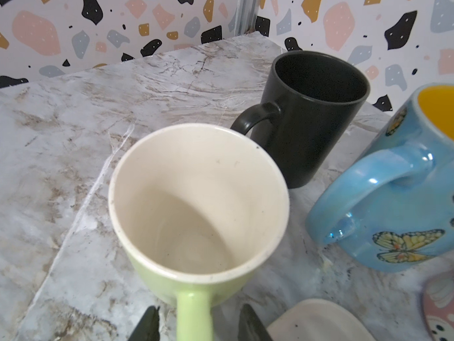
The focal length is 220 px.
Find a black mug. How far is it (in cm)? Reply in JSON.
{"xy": [317, 89], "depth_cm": 22.5}
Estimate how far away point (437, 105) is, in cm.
15.5
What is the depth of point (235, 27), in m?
0.52
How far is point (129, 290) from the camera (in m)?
0.17
